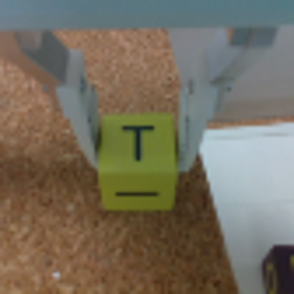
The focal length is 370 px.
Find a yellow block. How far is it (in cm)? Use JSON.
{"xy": [138, 166], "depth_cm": 15.7}
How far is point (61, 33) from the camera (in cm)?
26.6
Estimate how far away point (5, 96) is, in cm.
22.7
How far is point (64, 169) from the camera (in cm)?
19.5
